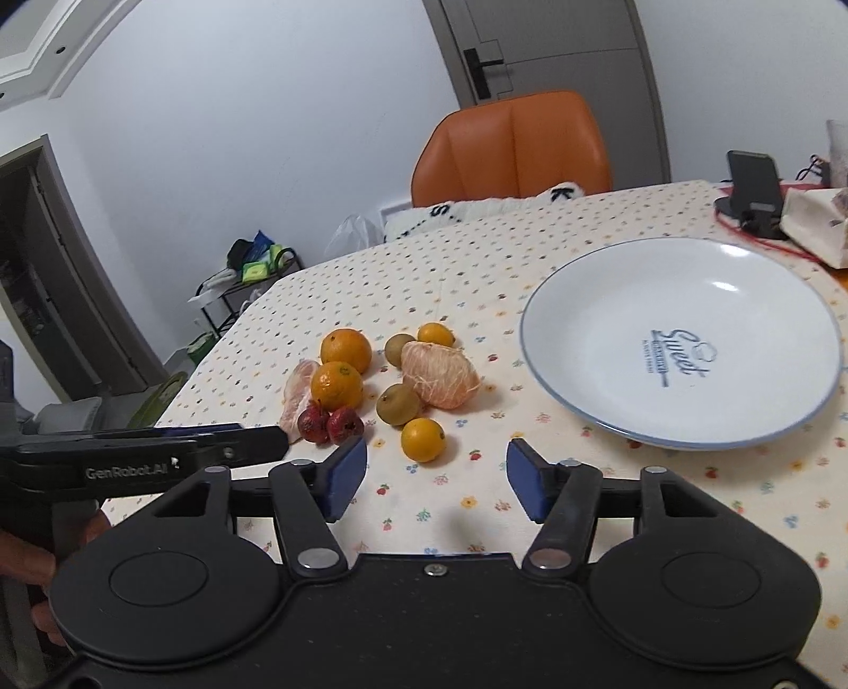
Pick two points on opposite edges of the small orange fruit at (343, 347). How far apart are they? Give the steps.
Physical size ≈ 4.2 cm
Edge pixels: (322, 341), (372, 356)
Size in pixels = sqrt((372 - 322)^2 + (356 - 341)^2) = 52 px
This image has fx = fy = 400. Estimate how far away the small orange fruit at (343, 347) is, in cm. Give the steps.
Depth = focal length * physical size / size in pixels = 400 * 4.2 / 52 = 32.3 cm
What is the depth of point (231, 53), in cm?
132.1
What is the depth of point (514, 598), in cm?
4.9
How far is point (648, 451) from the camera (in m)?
0.180
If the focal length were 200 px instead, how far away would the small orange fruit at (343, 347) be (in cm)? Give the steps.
Depth = focal length * physical size / size in pixels = 200 * 4.2 / 52 = 16.2 cm
